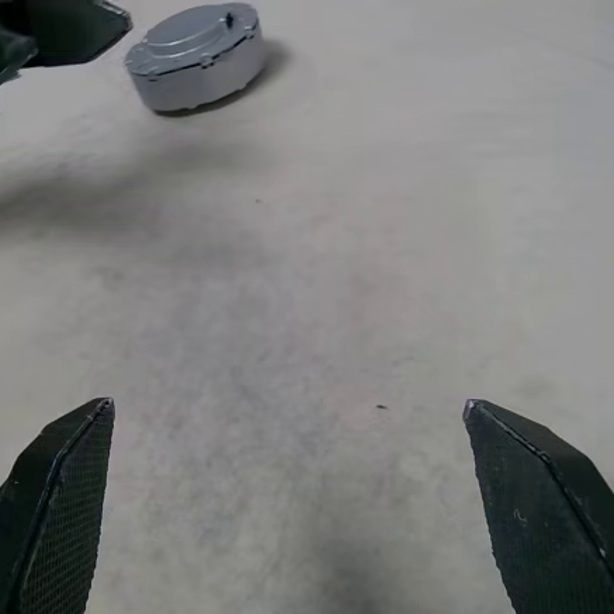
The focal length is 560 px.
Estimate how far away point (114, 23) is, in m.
0.220
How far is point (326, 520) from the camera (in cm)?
14.3
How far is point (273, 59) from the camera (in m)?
0.319
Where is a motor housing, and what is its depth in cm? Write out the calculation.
Location: (196, 59)
Endpoints: (131, 79), (261, 36)
Size in pixels = √((261 - 131)² + (79 - 36)²) = 137 px
Physical size ≈ 7.8 cm
Distance = focal length · physical size / size in pixels = 560 · 7.8 / 137 = 31.9 cm
